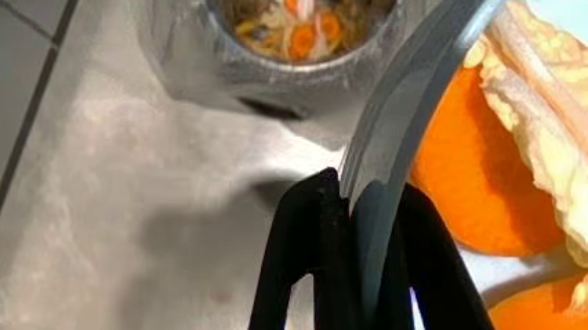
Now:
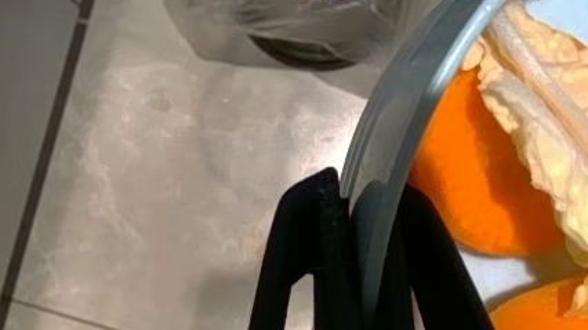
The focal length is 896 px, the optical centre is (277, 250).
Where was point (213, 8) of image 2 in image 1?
[186, 66]
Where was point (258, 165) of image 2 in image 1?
[219, 206]
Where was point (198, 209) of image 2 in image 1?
[155, 246]
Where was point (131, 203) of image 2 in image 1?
[89, 235]
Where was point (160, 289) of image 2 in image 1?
[111, 323]
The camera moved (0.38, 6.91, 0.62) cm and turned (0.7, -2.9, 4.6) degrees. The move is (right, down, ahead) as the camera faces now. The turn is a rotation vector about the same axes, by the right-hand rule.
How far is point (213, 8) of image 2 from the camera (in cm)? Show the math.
In image 1: (186, 66)
Lens distortion: small
Without the rotation = (186, 66) rotated by (-0.7, 2.9, -4.6) degrees = (218, 84)
Parallax in y = 84 - 8 = 76 px
Pixels from centre = 84 - 250 = -166 px
Depth = (focal length * move down - pixels from centre * move ahead) / parallax = (896 * 6.91 - (-166) * 0.62) / 76 = (6191.36 - (-102.92)) / 76 = 6294.28 / 76 = 82.8 cm
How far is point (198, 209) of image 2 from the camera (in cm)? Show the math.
In image 1: (155, 246)
Lens distortion: small
Without the rotation = (155, 246) rotated by (-0.7, 2.9, -4.6) degrees = (201, 265)
Parallax in y = 265 - 209 = 56 px
Pixels from centre = 265 - 250 = 15 px
Depth = (focal length * move down - pixels from centre * move ahead) / parallax = (896 * 6.91 - 15 * 0.62) / 56 = (6191.36 - 9.3) / 56 = 6182.06 / 56 = 110.4 cm
